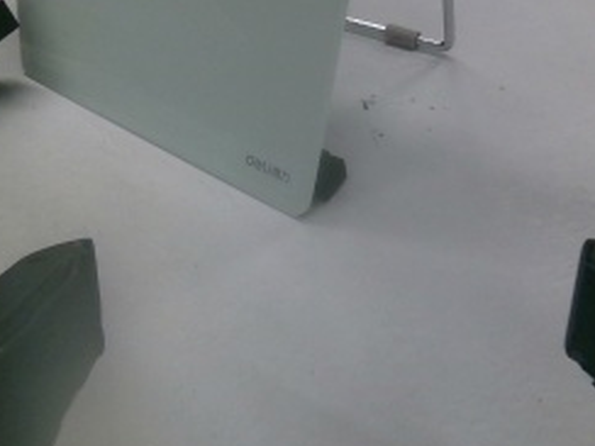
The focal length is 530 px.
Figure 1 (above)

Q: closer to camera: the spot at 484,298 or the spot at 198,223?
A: The spot at 484,298
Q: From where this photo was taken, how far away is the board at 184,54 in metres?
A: 0.208 metres
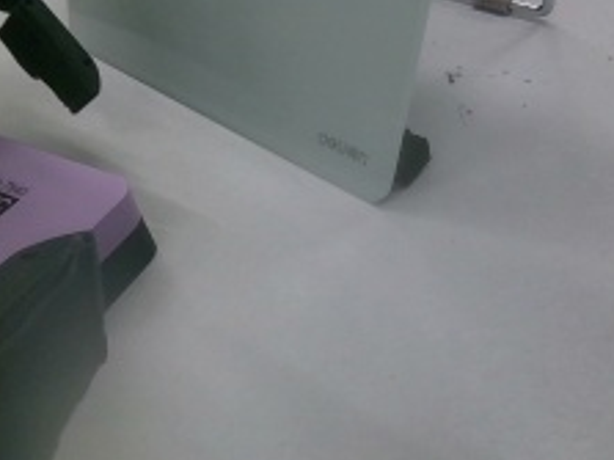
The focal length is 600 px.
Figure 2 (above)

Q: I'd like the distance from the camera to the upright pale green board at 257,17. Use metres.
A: 0.209 metres
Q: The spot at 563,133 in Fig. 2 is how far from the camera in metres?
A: 0.209 metres
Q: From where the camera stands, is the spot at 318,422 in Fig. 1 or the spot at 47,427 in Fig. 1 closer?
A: The spot at 47,427 in Fig. 1
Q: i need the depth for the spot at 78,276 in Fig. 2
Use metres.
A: 0.083 metres
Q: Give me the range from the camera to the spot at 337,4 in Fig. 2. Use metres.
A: 0.183 metres
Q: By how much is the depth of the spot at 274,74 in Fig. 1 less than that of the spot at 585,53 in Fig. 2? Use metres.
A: 0.059 metres
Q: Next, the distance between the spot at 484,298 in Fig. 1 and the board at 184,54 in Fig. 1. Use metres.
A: 0.143 metres
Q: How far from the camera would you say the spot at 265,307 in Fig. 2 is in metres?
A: 0.174 metres
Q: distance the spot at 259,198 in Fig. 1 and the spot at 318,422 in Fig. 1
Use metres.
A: 0.092 metres
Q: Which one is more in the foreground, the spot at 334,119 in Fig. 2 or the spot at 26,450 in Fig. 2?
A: The spot at 26,450 in Fig. 2
